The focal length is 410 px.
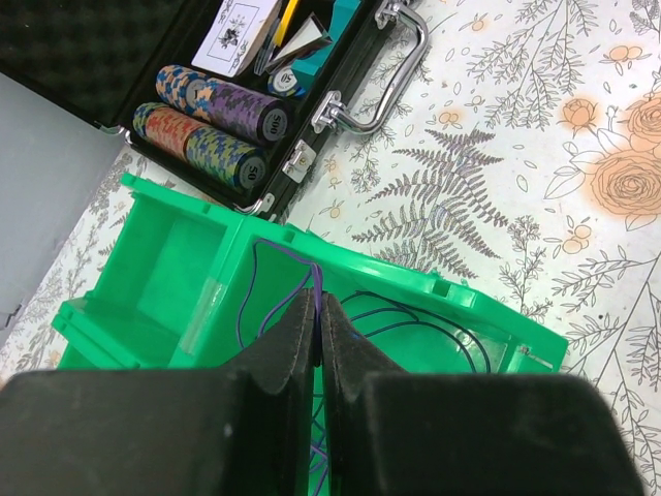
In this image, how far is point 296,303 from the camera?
0.415 feet

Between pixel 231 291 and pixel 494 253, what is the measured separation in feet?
0.54

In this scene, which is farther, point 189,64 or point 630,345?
point 189,64

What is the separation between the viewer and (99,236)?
0.45 metres

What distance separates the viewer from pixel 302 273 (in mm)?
294

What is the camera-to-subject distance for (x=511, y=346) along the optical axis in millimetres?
197

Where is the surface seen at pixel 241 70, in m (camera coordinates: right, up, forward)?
(-0.076, 0.169, 0.378)

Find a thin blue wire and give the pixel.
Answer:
(289, 253)

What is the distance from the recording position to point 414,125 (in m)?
0.30

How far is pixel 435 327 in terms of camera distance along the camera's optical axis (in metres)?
0.25

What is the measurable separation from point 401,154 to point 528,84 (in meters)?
0.10

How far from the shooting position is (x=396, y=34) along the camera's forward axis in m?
0.33

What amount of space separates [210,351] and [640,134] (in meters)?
0.28

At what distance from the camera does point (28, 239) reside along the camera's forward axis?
1.501 feet

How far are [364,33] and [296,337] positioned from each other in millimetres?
286

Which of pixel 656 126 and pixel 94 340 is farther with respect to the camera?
pixel 94 340

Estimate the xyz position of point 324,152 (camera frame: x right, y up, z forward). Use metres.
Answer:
(0.002, 0.082, 0.335)

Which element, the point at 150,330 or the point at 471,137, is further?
the point at 150,330
